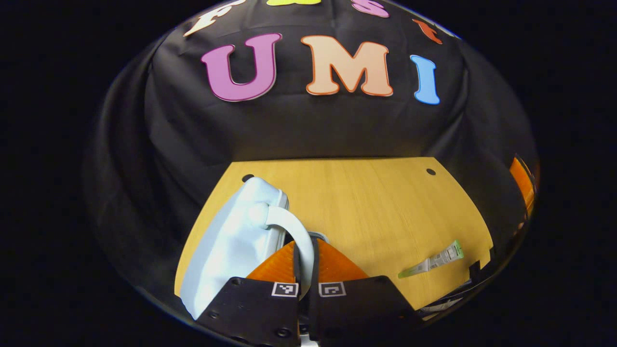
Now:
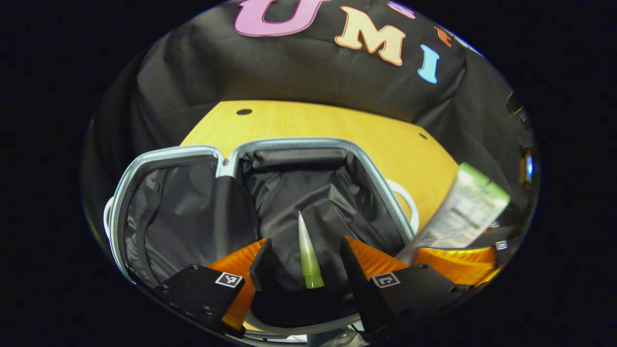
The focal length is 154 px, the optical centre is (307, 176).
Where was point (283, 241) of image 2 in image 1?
hidden
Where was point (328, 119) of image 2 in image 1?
[324, 174]
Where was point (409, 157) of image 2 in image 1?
[400, 202]
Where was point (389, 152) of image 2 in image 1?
[378, 201]
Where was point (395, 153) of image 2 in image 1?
[386, 201]
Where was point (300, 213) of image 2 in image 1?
hidden
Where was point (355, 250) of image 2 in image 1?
on the gripper
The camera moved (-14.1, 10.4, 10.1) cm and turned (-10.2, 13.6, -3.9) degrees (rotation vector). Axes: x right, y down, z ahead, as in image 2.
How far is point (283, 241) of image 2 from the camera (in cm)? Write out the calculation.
In image 1: hidden, so can't triangulate
Estimated depth ≈ 19.0 cm
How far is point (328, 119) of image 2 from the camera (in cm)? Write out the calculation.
In image 1: (324, 174)
Lens distortion: too large to triangulate
Estimated depth ≈ 49.2 cm
